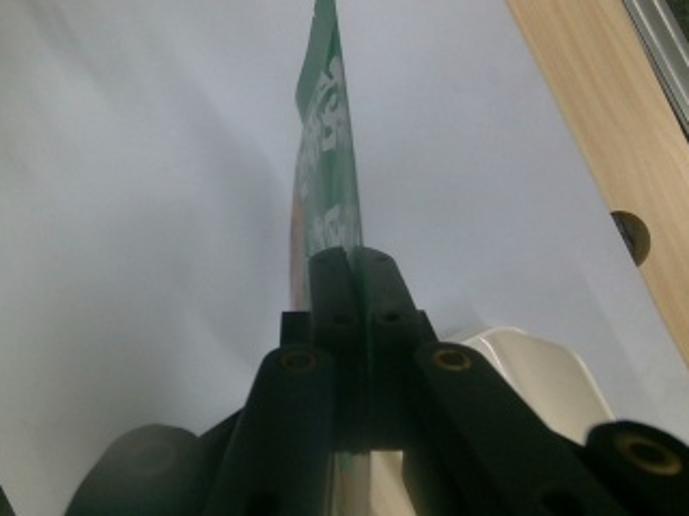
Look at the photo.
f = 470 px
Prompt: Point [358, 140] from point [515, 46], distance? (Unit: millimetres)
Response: about 138 millimetres

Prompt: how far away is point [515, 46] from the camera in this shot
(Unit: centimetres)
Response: about 36.0 centimetres

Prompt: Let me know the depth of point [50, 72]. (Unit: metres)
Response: about 0.330 metres

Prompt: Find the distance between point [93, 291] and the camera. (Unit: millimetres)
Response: about 334 millimetres

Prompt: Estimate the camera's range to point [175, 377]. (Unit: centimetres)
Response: about 33.9 centimetres

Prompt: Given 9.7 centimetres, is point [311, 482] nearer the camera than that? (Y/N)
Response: Y

